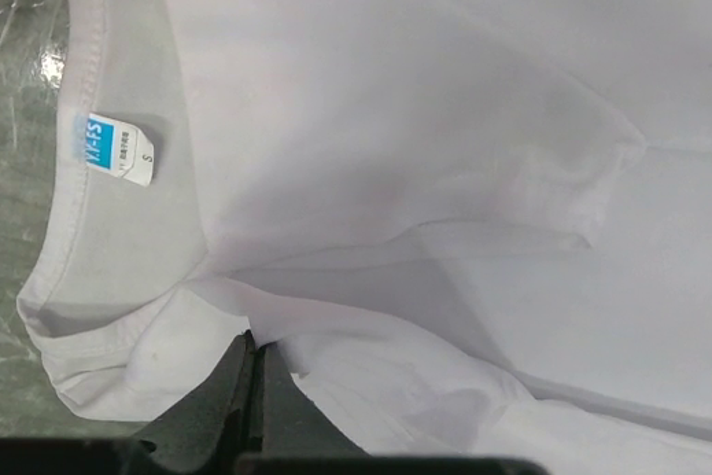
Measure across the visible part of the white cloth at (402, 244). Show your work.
Real span ~ 28.7 cm
Edge pixels: (44, 244), (709, 244)
Span in the image = 709 - 44 = 665 px
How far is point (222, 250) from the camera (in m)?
0.23
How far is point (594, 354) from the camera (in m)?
0.26
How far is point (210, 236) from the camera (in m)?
0.23
